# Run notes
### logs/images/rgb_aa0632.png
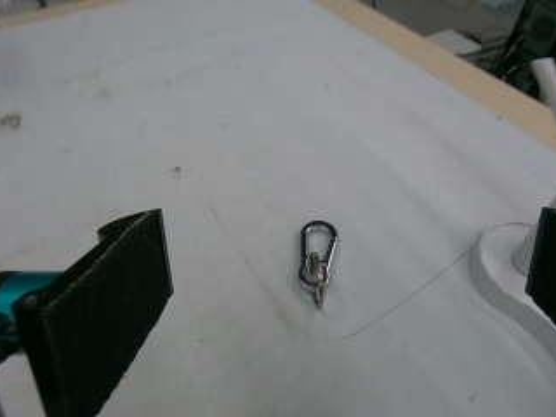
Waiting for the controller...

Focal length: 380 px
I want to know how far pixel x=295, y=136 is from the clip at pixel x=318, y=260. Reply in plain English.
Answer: 114 millimeters or so.
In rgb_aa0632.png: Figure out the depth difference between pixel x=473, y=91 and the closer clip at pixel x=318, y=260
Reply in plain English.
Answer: The gap is 104 millimeters.
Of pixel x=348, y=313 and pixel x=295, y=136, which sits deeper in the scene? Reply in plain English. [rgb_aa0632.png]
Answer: It would be pixel x=295, y=136.
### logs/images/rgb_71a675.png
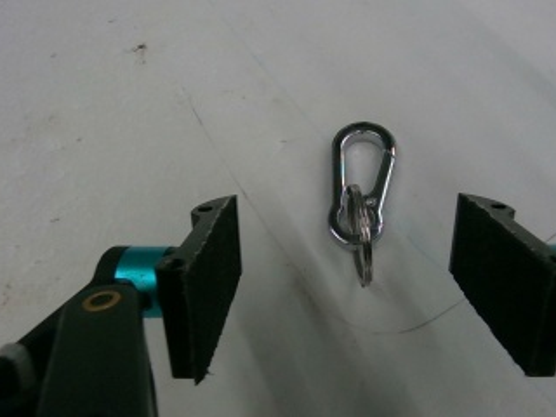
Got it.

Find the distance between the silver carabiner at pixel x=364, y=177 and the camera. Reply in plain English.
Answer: Maybe 131 millimeters.
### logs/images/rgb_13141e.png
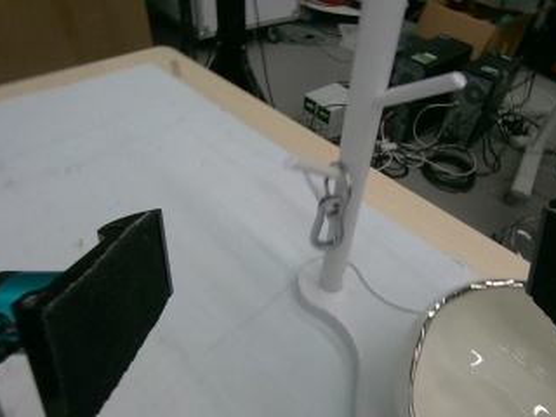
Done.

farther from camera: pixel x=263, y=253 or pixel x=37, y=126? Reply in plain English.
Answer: Pixel x=37, y=126 lies farther out.
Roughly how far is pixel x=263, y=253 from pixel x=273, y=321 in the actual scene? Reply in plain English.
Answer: Around 72 millimeters, point to point.
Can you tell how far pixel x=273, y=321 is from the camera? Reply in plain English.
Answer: 305 millimeters or so.
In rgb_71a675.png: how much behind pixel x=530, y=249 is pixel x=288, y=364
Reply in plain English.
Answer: Pixel x=288, y=364 is 45 millimeters farther back.
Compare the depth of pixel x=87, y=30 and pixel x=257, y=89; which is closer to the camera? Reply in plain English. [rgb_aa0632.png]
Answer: It's pixel x=257, y=89.
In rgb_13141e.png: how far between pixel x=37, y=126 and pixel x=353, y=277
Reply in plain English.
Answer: Just about 436 millimeters.
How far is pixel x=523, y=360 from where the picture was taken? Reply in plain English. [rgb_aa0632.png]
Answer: Around 174 millimeters.
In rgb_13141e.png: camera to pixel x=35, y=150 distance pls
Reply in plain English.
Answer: 460 millimeters or so.
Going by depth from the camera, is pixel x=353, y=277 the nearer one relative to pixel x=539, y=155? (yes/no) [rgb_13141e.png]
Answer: Yes
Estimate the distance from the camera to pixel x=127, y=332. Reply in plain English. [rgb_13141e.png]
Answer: 72 millimeters, roughly.
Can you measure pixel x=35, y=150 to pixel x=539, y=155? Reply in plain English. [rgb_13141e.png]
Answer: Roughly 1861 millimeters.
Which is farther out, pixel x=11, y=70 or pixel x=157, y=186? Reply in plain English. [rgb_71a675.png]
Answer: Pixel x=11, y=70 is the farther one.
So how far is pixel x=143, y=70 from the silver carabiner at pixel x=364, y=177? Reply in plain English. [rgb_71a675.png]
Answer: Just about 112 millimeters.
